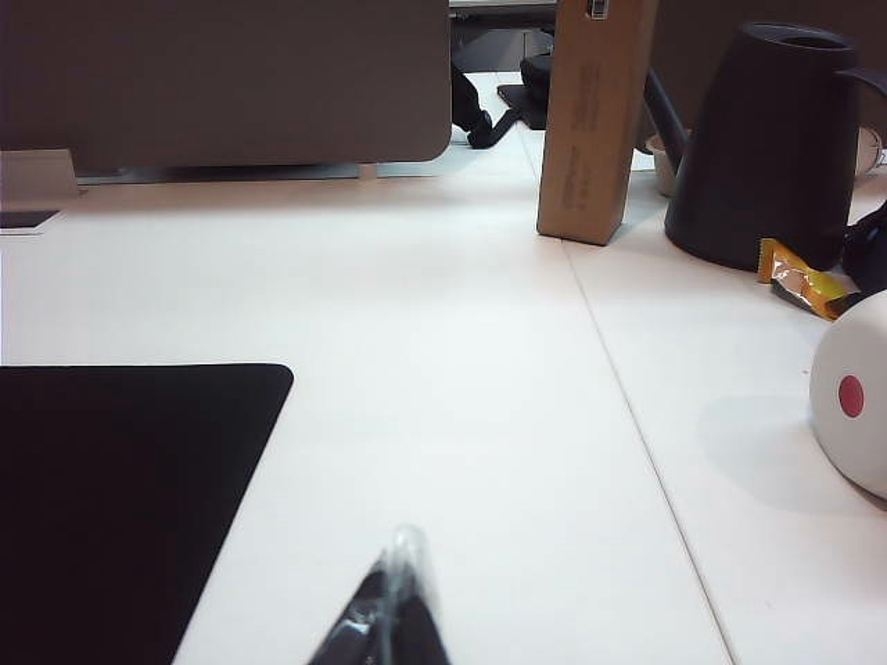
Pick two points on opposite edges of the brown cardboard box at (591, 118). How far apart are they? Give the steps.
Physical span ≈ 7.2 cm
Opposite edges: (549, 114), (637, 123)
Span in the image = √((637 - 549)² + (123 - 114)²) = 88 px
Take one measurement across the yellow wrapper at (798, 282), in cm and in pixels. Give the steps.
Physical span ≈ 2.7 cm
Opposite edges: (788, 299), (809, 267)
Span in the image = √((809 - 788)² + (299 - 267)²) = 38 px
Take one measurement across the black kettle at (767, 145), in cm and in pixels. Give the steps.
Physical span ≈ 18.2 cm
Opposite edges: (650, 112), (852, 170)
Span in the image = √((852 - 650)² + (170 - 112)²) = 210 px
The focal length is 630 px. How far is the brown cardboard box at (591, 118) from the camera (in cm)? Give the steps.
Distance = focal length × physical span / span in the image = 630 × 7.2 / 88 = 51.5 cm
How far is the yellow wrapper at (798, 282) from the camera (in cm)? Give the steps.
Distance = focal length × physical span / span in the image = 630 × 2.7 / 38 = 44.8 cm
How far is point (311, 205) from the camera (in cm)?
66.6
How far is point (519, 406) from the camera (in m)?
0.364
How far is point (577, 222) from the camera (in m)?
0.562
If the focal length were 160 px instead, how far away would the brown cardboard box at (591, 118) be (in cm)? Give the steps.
Distance = focal length × physical span / span in the image = 160 × 7.2 / 88 = 13.1 cm
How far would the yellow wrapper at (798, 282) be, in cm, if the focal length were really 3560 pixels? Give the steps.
Distance = focal length × physical span / span in the image = 3560 × 2.7 / 38 = 252.9 cm
